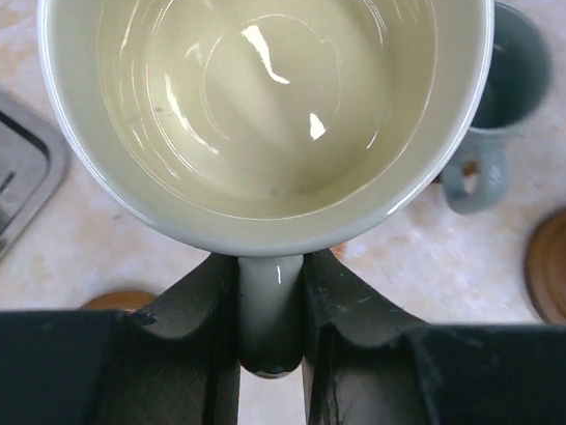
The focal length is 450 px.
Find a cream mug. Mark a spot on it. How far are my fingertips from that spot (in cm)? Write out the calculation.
Where the fingertips would meet: pixel (272, 234), depth ≈ 14.9 cm
Cream mug: pixel (263, 56), depth ≈ 13.1 cm
Forward = object depth - fingertip depth = 13.1 - 14.9 = -1.8 cm
Right of the fingertips ≈ -0.3 cm
Down from the fingertips ≈ -5.4 cm
Straight-line distance = √(forward² + right² + down²) = √((-1.8)² + (-0.3)² + (-5.4)²) = 5.7 cm
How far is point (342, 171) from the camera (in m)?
0.13
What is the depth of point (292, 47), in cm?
13.1
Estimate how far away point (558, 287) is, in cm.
32.7
